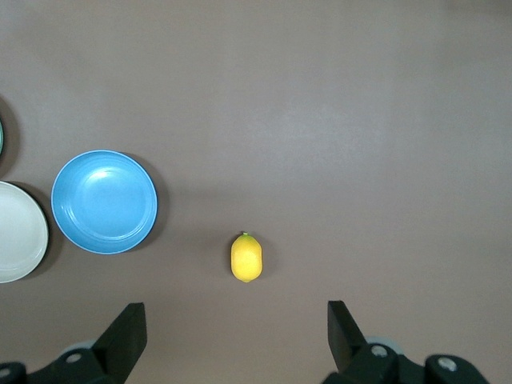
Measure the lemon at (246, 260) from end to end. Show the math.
Actual span ≈ 8.9 cm
Edge pixels: (246, 233), (246, 282)
Span in the image = 282 − 233 = 49 px
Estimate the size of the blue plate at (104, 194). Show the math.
Actual span ≈ 19.7 cm
Edge pixels: (51, 202), (157, 202)
Span in the image = 157 − 51 = 106 px
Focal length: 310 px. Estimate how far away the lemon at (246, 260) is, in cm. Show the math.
Depth = focal length × actual span / span in the image = 310 × 8.9 / 49 = 56.3 cm
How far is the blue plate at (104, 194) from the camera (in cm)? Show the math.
Depth = focal length × actual span / span in the image = 310 × 19.7 / 106 = 57.6 cm
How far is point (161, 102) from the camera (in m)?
0.58
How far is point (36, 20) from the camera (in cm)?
56.9
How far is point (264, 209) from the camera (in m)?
0.61
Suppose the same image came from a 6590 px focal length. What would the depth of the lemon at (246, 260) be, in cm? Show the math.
Depth = focal length × actual span / span in the image = 6590 × 8.9 / 49 = 1197.0 cm
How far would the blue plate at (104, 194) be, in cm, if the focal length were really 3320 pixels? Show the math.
Depth = focal length × actual span / span in the image = 3320 × 19.7 / 106 = 617.0 cm
